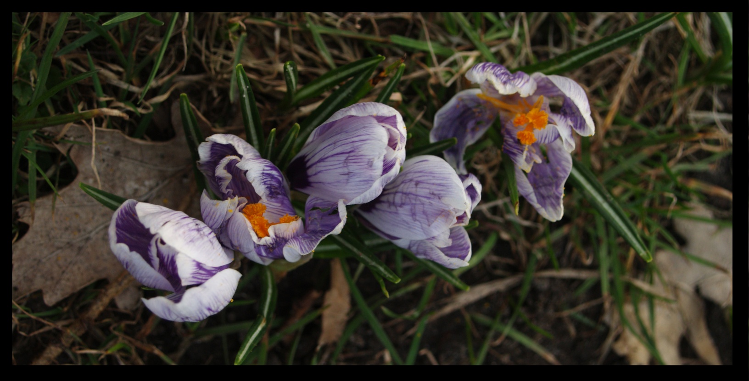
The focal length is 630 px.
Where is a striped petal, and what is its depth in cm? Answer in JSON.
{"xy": [351, 155], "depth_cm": 19.6}
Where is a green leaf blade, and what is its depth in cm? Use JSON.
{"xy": [596, 48], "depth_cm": 24.7}
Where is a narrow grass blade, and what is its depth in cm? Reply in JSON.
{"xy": [36, 94], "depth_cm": 23.6}
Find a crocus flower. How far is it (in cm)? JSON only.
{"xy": [521, 128], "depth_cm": 23.3}
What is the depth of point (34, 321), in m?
0.262
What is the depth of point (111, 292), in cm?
26.0
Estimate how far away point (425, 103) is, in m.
0.284
